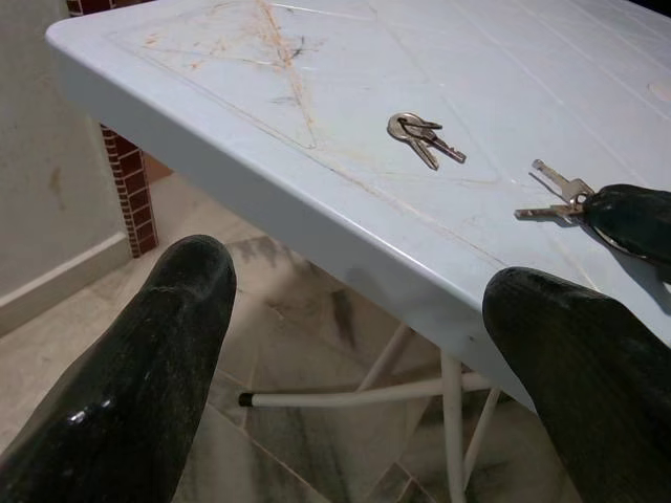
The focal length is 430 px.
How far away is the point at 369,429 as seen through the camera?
0.853 meters

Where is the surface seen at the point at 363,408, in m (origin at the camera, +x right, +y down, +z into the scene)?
(0.050, 0.332, 0.873)

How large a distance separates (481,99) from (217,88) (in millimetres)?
193

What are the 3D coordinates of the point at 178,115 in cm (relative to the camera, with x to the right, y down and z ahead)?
(-8.7, -7.1, 23.0)

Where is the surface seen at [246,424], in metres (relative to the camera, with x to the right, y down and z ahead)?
(-0.180, 0.348, 0.827)

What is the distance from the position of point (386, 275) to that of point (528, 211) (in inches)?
3.71

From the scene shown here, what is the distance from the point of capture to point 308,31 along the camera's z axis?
335mm

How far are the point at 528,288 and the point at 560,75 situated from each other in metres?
0.386

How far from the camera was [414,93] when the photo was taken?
30.3 cm

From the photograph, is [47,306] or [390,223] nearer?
[390,223]

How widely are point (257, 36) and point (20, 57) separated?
21.27 inches

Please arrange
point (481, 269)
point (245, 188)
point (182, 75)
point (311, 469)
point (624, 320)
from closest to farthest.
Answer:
point (624, 320), point (481, 269), point (245, 188), point (182, 75), point (311, 469)

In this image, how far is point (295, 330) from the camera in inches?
37.12

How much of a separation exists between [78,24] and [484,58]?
12.52 inches

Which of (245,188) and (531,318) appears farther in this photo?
(245,188)

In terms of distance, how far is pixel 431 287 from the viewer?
0.192 m

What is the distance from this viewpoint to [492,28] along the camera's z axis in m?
0.443

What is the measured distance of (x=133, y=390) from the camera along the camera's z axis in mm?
57

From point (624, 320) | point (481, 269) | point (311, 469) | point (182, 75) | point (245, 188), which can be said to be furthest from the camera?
point (311, 469)

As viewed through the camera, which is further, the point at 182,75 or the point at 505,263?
the point at 182,75

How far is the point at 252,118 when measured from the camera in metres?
0.242

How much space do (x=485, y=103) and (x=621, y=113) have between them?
14.0 centimetres

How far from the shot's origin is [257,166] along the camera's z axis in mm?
216
